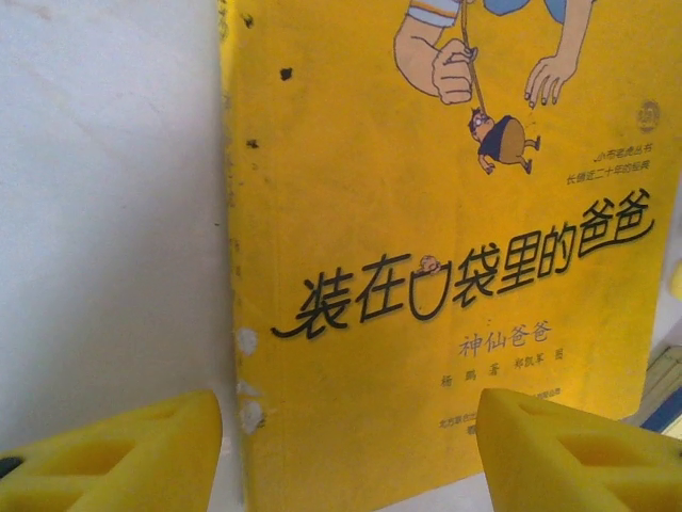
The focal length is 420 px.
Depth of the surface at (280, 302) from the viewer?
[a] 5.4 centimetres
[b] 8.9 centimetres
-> [b] 8.9 centimetres
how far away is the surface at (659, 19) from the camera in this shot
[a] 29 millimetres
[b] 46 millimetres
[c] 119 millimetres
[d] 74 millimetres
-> [c] 119 millimetres
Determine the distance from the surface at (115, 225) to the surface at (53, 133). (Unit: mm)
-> 19 millimetres
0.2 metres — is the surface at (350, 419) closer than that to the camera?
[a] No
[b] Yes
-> [b] Yes
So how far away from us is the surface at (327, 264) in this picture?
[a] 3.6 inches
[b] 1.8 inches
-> [a] 3.6 inches
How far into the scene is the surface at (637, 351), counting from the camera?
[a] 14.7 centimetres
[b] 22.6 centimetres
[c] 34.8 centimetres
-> [a] 14.7 centimetres
